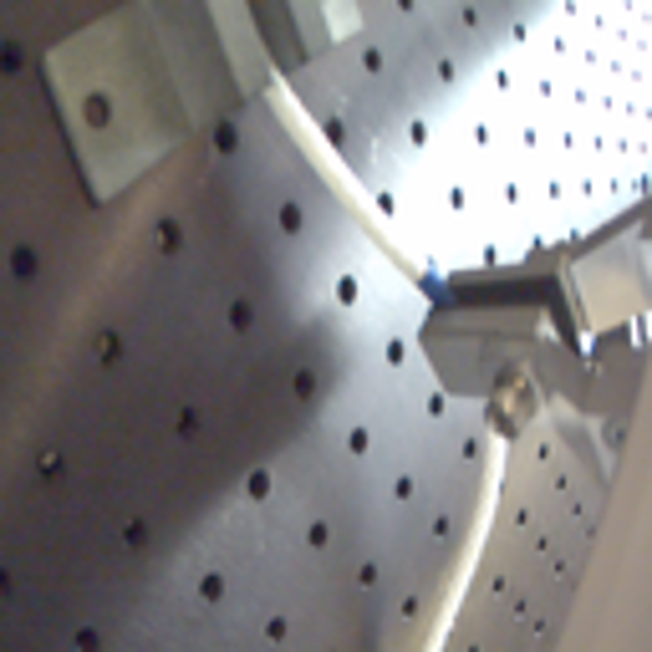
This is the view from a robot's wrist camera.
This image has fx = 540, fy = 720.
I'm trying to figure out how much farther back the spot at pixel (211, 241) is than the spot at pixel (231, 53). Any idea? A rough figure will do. 3 cm.
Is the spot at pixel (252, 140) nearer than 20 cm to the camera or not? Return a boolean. True
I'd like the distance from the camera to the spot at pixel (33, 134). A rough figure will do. 10 cm.
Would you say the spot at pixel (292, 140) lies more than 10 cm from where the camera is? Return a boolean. True
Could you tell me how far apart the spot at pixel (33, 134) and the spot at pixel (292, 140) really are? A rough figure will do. 7 cm.
